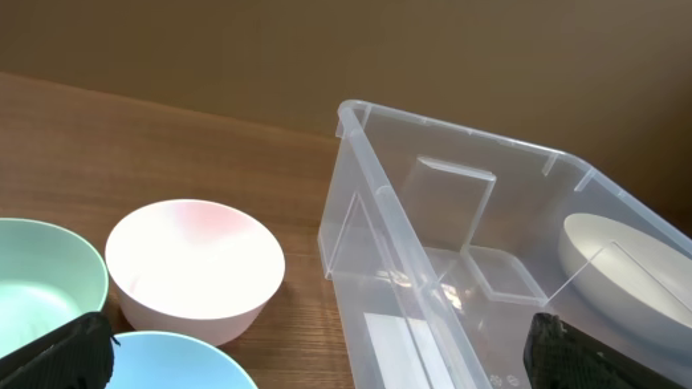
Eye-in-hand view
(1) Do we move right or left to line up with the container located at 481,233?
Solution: Right
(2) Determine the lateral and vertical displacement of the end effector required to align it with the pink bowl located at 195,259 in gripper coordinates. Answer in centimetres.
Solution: 10.1 centimetres left, 13.5 centimetres down
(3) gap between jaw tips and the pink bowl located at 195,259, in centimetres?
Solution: 26.9 centimetres
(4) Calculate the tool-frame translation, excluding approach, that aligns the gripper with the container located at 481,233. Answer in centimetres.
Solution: 17.9 centimetres right, 19.2 centimetres down
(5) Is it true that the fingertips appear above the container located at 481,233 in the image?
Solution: No
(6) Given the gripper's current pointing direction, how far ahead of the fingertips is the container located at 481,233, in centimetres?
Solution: 33.8 centimetres
